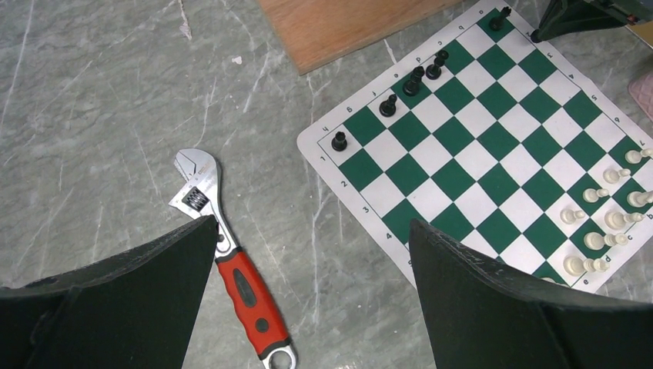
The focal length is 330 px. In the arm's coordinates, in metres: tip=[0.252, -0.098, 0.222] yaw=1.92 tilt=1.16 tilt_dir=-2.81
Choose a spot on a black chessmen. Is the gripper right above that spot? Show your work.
Black chessmen: at (433, 69)
Going straight down, the gripper lands at: (312, 256)
Error right in the image ≈ 0.140 m
Error up in the image ≈ 0.216 m
Image right, in the arm's axes = (cos(yaw), sin(yaw)) = (cos(1.92), sin(1.92)) = (-0.342, 0.940)
Image up, in the arm's axes = (-sin(yaw), cos(yaw)) = (-0.940, -0.342)
Move = error right × image right + error up × image up = 0.140 × (-0.342, 0.940) + 0.216 × (-0.940, -0.342) = (-0.251, 0.058) m
New position = tip + move = (0.252, -0.098) + (-0.251, 0.058) = (0.001, -0.040) m
Distance to move = √((-0.251)² + 0.058²) = 0.258 m
Lined up (within 0.02 m)? 0.258 ≥ 0.02, so no
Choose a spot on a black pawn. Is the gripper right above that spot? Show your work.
Black pawn: at (411, 86)
Going straight down, the gripper lands at: (312, 256)
Error right in the image ≈ 0.112 m
Error up in the image ≈ 0.193 m
Image right, in the arm's axes = (cos(yaw), sin(yaw)) = (cos(1.92), sin(1.92)) = (-0.342, 0.940)
Image up, in the arm's axes = (-sin(yaw), cos(yaw)) = (-0.940, -0.342)
Move = error right × image right + error up × image up = 0.112 × (-0.342, 0.940) + 0.193 × (-0.940, -0.342) = (-0.220, 0.039) m
New position = tip + move = (0.252, -0.098) + (-0.220, 0.039) = (0.032, -0.059) m
Distance to move = √((-0.220)² + 0.039²) = 0.223 m
Lined up (within 0.02 m)? 0.223 ≥ 0.02, so no
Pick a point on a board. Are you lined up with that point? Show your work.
Board: at (493, 147)
Going straight down, the gripper lands at: (312, 256)
Error right in the image ≈ 0.207 m
Error up in the image ≈ 0.124 m
Image right, in the arm's axes = (cos(yaw), sin(yaw)) = (cos(1.92), sin(1.92)) = (-0.342, 0.940)
Image up, in the arm's axes = (-sin(yaw), cos(yaw)) = (-0.940, -0.342)
Move = error right × image right + error up × image up = 0.207 × (-0.342, 0.940) + 0.124 × (-0.940, -0.342) = (-0.187, 0.152) m
New position = tip + move = (0.252, -0.098) + (-0.187, 0.152) = (0.065, 0.054) m
Distance to move = √((-0.187)² + 0.152²) = 0.241 m
Lined up (within 0.02 m)? 0.241 ≥ 0.02, so no
